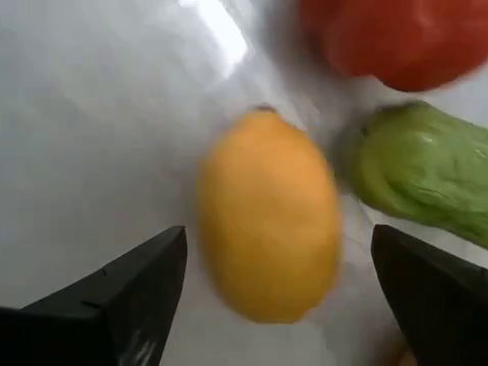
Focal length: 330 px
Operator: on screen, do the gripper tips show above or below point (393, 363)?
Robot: above
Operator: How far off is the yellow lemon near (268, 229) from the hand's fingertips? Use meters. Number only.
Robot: 0.009
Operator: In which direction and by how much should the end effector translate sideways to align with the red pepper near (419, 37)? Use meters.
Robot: right 0.041
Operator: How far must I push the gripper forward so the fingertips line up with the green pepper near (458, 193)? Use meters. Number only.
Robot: 0.015
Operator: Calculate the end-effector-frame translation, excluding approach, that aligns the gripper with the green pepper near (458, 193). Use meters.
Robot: right 0.066 and up 0.011
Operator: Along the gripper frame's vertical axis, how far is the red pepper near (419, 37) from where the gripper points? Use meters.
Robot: up 0.063
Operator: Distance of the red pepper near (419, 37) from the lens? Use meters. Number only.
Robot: 0.098
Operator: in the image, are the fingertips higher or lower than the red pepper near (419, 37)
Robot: lower
